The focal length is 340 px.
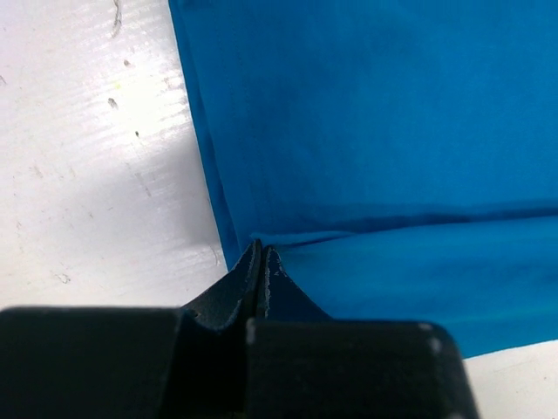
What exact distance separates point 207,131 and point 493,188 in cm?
15.1

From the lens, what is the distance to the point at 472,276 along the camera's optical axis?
192mm

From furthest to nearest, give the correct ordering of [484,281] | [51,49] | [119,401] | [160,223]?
1. [484,281]
2. [160,223]
3. [51,49]
4. [119,401]

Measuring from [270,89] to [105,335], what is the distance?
0.132 m

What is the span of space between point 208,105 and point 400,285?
0.137m

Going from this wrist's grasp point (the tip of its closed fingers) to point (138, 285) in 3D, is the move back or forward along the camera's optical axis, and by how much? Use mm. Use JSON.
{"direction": "forward", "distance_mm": 22}

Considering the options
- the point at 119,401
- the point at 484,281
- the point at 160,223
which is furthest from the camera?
the point at 484,281

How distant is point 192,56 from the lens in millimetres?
137

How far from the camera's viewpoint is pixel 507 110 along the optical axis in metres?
0.164

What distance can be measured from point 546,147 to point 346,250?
0.117 metres

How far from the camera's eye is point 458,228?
182 millimetres

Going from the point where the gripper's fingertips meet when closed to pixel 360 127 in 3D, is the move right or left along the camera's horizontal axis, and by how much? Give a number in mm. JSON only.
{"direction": "right", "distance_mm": 44}

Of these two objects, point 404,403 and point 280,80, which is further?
point 280,80

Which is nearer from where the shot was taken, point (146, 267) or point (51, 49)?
point (51, 49)

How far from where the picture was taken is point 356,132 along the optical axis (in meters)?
0.158

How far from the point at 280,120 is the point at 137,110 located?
6.1cm

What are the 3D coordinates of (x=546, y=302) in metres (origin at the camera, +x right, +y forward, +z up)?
(0.164, 0.206, -0.055)

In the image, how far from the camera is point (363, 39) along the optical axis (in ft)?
0.474

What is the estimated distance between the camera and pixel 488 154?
0.172m

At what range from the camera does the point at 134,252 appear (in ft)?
0.541

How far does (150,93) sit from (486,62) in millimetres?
150

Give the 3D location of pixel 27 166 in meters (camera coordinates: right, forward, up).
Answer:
(-0.107, 0.144, 0.019)

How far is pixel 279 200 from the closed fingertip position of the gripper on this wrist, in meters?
0.029

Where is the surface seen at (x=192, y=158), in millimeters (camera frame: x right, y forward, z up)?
(-38, 153, 24)

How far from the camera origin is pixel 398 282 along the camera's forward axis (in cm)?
18.7

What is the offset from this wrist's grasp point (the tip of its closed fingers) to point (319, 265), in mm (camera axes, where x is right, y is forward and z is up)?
(28, 29, -10)

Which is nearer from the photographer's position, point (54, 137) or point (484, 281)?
point (54, 137)
